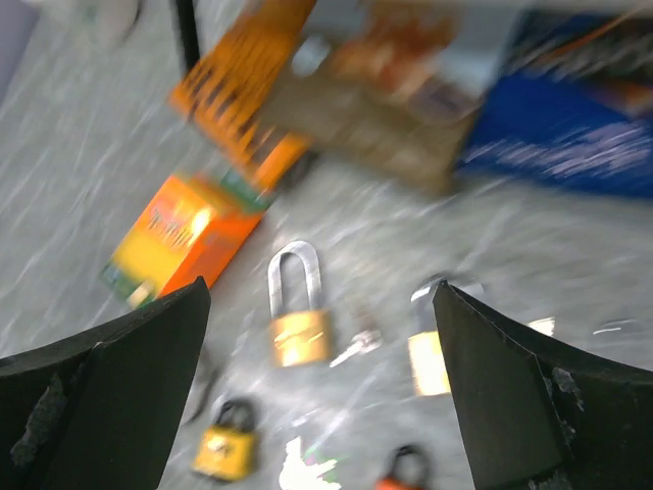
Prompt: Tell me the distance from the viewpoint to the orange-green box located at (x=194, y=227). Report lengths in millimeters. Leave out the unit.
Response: 367

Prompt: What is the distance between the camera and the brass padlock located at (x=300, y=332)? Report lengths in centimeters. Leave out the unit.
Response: 37

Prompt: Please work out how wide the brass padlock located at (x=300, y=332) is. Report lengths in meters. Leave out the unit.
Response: 0.05

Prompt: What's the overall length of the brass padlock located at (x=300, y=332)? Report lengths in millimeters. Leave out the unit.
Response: 118

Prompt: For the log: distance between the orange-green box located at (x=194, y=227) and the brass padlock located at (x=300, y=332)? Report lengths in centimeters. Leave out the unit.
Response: 14

